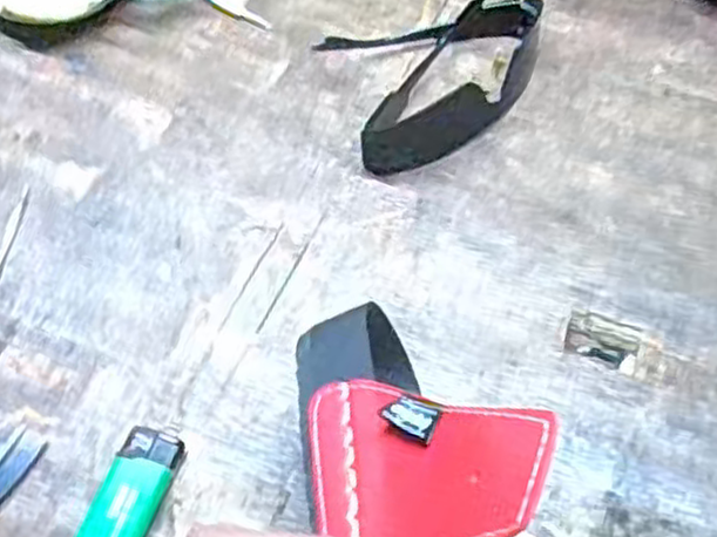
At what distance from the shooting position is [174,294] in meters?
0.410

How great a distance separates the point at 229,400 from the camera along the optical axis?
379mm

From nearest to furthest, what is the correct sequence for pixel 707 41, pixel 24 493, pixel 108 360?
pixel 24 493 → pixel 108 360 → pixel 707 41

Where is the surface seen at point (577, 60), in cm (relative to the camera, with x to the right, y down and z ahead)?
(12.5, -11.9, 49.9)

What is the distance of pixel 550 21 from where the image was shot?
515 millimetres

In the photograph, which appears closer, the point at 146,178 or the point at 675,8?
the point at 146,178

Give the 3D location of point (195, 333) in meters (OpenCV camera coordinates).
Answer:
(-0.074, 0.029, 0.398)

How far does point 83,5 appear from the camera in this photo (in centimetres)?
49.9

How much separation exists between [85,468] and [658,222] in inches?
11.37

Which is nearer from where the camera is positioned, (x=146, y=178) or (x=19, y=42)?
(x=146, y=178)

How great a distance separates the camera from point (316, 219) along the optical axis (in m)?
0.435

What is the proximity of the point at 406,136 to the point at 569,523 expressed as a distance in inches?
8.05

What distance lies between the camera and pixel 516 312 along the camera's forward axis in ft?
1.318

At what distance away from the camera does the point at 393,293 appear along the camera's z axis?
0.408 metres

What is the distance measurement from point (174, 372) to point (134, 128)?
15.0 centimetres

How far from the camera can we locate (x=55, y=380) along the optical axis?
1.261ft

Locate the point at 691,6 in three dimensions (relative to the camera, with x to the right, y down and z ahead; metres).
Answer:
(0.200, -0.157, 0.524)

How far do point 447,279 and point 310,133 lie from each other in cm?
11.6

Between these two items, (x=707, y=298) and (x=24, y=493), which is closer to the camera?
(x=24, y=493)

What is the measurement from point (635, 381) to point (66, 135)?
0.312m

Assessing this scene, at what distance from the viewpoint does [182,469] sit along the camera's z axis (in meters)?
0.359

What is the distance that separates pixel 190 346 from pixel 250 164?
4.30 inches

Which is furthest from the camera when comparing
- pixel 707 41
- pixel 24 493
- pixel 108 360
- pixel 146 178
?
pixel 707 41
